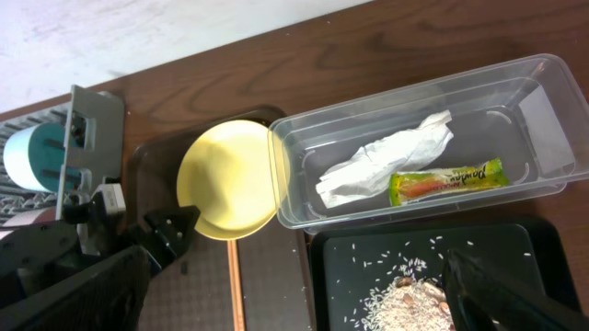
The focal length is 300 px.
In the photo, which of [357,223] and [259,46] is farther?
[259,46]

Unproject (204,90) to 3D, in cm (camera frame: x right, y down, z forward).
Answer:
(-15.6, -13.2, 53.5)

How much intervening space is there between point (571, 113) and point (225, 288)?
1.529ft

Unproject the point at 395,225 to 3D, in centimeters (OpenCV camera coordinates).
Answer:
(13.5, 8.0, 38.9)

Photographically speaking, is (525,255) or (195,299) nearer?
(525,255)

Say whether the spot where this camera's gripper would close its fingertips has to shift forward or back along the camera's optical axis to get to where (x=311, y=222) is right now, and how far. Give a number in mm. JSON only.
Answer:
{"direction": "forward", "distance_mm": 261}

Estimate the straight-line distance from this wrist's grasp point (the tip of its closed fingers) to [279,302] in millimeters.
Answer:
347

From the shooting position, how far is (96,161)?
1.630ft

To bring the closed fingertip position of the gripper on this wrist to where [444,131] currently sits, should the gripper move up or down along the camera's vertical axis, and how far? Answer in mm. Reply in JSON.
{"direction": "up", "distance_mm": 77}

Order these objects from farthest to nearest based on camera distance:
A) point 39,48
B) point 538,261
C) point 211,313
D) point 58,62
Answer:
point 58,62 → point 39,48 → point 211,313 → point 538,261

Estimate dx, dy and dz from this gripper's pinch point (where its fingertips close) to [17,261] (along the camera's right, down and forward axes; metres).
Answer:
(-0.230, 0.047, 0.154)

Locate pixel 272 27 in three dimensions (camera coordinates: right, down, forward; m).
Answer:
(-0.033, -0.241, 0.523)

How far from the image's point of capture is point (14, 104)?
2.150 feet

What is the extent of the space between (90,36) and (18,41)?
4.52 inches

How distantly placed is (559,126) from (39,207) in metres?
0.792

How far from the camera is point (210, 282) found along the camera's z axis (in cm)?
44.0

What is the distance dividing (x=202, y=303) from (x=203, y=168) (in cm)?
20.6

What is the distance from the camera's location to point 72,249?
0.892ft

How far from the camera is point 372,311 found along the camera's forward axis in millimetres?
371

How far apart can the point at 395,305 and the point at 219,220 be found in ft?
0.891

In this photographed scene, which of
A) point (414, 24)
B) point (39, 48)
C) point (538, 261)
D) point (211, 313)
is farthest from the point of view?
point (39, 48)

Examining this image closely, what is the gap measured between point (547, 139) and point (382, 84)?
8.37 inches

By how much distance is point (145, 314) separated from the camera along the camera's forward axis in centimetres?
45.7

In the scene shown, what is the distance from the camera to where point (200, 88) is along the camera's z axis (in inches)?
21.18

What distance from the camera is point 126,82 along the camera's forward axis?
595 millimetres

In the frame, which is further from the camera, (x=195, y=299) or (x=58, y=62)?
(x=58, y=62)

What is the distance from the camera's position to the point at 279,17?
50.2 cm
